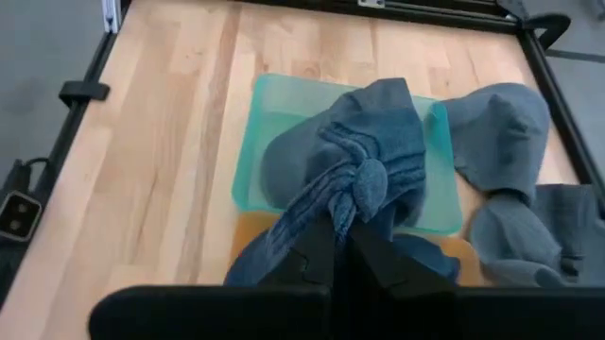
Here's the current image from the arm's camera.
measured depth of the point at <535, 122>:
17 in
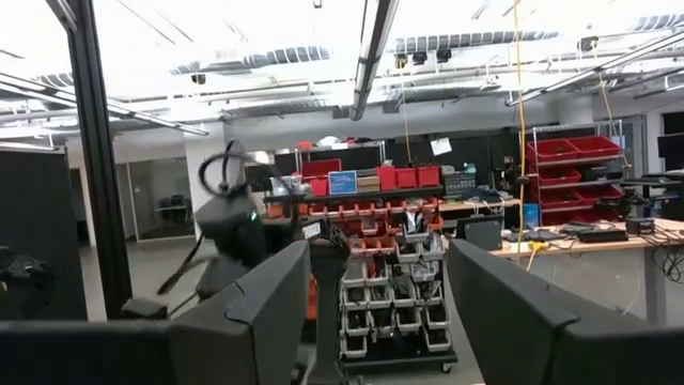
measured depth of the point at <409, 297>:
92 in
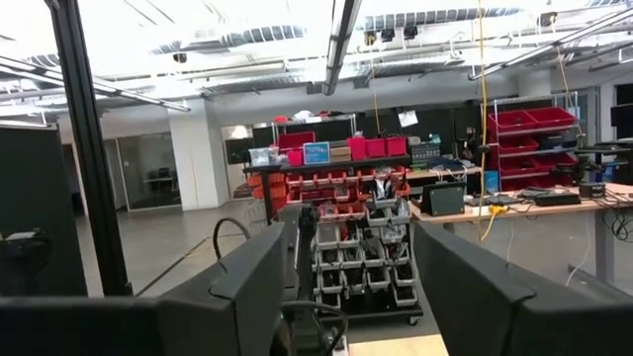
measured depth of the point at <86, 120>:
23 in
